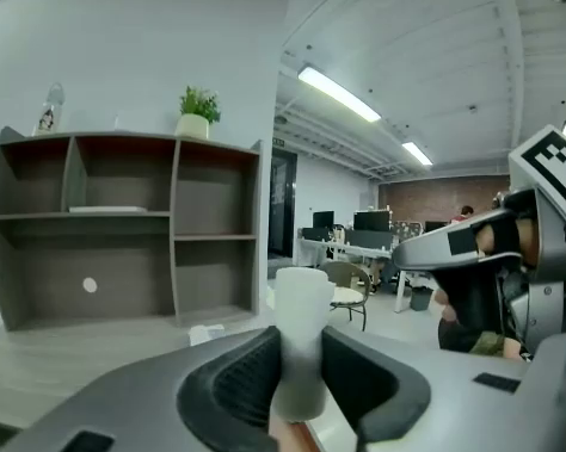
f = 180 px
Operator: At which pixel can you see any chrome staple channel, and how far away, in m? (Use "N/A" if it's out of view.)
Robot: N/A
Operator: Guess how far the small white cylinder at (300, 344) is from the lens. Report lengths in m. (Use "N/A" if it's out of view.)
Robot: 0.09
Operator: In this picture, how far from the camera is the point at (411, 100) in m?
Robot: 1.84
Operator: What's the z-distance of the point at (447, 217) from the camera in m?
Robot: 3.30
